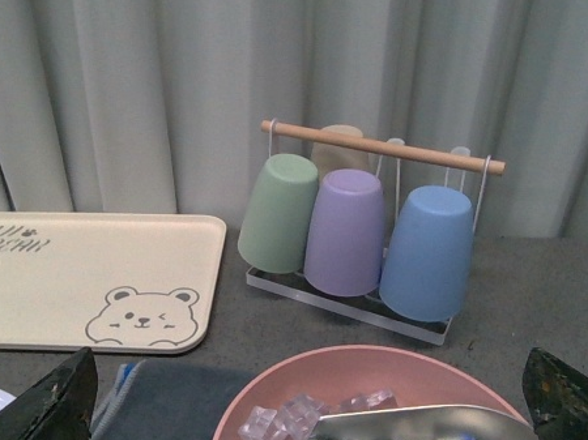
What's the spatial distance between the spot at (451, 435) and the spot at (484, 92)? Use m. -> Roughly 0.460 m in a straight line.
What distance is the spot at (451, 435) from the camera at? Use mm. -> 314 mm or so.
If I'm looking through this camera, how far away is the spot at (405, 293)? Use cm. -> Maybe 48.0 cm.
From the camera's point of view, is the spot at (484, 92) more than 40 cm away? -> Yep
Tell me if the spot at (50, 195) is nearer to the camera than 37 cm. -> Nope
